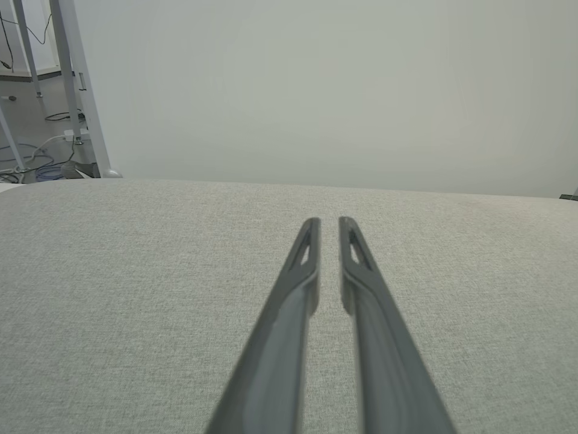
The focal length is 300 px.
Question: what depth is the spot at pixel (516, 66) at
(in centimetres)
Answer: 54 centimetres

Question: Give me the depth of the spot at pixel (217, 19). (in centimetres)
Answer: 53 centimetres

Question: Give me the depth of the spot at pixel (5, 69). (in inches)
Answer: 86 inches

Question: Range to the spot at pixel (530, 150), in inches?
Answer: 25 inches

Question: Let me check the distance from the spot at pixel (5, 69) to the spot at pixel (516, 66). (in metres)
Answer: 3.10 metres

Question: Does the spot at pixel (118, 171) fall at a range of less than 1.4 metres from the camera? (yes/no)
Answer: yes

